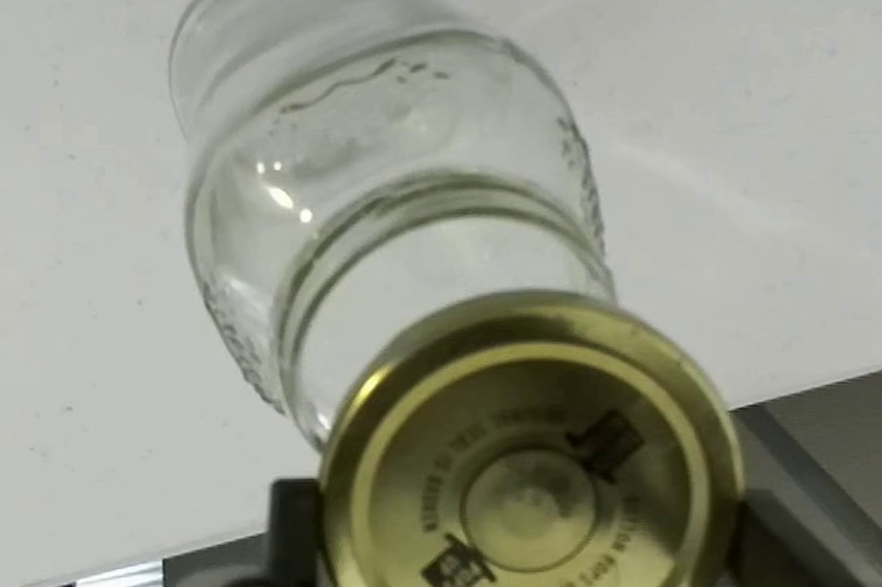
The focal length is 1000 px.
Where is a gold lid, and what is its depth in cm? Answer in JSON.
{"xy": [530, 463], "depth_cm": 15.2}
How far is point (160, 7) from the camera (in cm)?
29.4
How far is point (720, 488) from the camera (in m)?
0.153
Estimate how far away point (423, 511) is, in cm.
15.3
